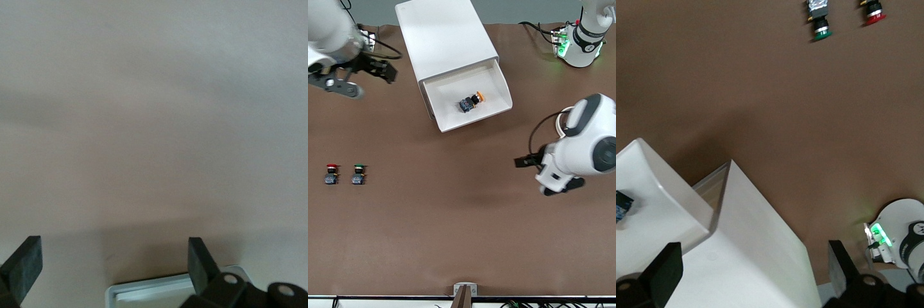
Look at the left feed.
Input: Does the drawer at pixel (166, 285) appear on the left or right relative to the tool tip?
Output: Should be right.
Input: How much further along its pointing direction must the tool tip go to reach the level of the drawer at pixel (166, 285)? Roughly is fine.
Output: It's 12 inches.
